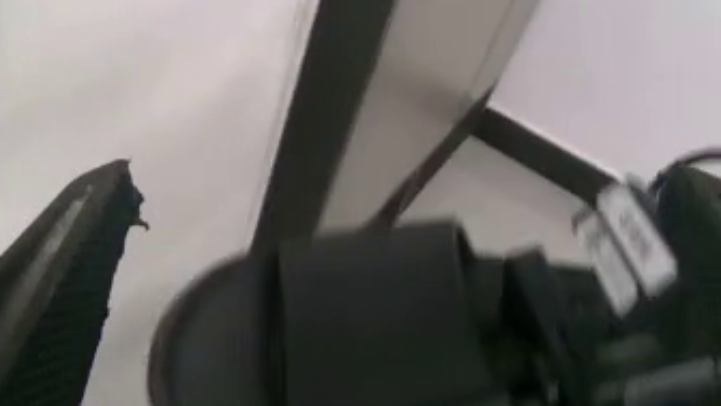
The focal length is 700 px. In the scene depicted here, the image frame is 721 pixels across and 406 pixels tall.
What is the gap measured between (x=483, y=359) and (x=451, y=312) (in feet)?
0.076

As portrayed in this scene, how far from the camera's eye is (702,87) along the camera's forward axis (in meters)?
1.297

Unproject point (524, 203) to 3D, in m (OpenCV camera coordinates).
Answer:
(0.341, 0.000, 1.481)

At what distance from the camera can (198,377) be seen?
293 millimetres

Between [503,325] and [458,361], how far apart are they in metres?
0.027

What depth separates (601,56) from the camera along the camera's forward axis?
4.428 feet

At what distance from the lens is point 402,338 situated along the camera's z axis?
28.9 cm

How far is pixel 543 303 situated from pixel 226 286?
5.38 inches

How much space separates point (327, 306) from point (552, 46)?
3.960 ft

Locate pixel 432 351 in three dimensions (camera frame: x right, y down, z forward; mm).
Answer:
(29, 61, 287)

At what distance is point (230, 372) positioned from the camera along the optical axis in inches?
11.58

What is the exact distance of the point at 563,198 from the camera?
1.527m

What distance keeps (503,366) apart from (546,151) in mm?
1272

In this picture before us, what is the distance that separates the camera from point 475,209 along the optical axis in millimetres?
1407

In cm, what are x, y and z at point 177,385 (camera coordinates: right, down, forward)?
(-7.8, 7.7, 29.1)

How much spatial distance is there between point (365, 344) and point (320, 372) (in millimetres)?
22

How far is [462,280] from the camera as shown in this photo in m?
0.302

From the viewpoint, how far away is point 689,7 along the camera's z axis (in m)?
1.240
